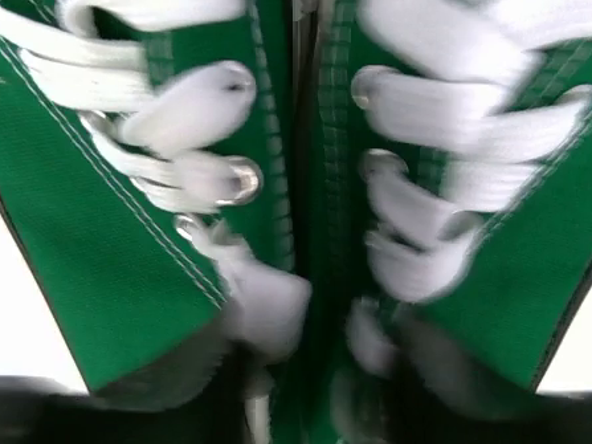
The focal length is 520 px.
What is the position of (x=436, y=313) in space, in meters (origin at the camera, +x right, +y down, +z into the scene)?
(0.036, 0.023, 0.129)

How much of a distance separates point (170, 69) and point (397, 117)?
0.04 meters

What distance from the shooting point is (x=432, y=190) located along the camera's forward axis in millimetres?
102

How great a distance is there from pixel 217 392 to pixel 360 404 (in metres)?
0.05

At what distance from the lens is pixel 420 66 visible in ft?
0.31

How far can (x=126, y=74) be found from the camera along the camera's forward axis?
0.10m

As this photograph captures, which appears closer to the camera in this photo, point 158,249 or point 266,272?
point 266,272

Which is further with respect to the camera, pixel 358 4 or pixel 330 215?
pixel 330 215

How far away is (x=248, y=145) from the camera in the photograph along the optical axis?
107mm

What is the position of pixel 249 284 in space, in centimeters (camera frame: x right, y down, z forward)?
(-1.0, 1.3, 11.2)

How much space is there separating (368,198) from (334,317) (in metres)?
0.03

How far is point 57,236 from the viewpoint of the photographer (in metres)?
0.14

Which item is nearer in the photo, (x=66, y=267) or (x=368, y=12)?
(x=368, y=12)

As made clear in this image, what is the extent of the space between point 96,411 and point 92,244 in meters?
0.10

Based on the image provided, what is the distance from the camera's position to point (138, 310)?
0.489 ft

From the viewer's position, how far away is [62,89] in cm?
10.8

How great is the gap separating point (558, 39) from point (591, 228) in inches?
2.21

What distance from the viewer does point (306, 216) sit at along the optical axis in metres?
0.12

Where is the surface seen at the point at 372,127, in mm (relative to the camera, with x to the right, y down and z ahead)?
(16, -19, 104)

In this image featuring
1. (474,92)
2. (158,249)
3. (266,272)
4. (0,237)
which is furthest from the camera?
(0,237)

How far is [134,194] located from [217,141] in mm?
34

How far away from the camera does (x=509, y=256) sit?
12.3 centimetres

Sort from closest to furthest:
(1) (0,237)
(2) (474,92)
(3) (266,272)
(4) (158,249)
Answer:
(2) (474,92), (3) (266,272), (4) (158,249), (1) (0,237)
